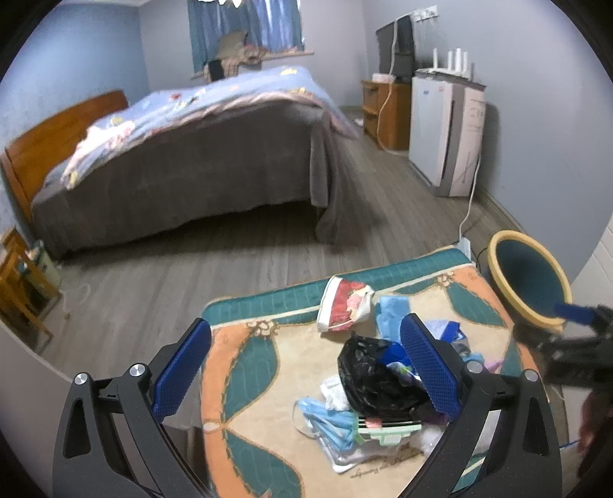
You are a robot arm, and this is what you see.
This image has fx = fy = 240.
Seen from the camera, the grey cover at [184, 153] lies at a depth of 67.5 centimetres.
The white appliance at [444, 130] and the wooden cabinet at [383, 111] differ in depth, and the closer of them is the white appliance.
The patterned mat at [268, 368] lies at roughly 30.7 centimetres from the camera.
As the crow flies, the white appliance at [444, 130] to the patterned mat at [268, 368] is 107.7 centimetres.
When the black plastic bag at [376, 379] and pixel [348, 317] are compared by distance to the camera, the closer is the black plastic bag at [376, 379].
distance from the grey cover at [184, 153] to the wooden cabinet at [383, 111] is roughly 126.6 centimetres
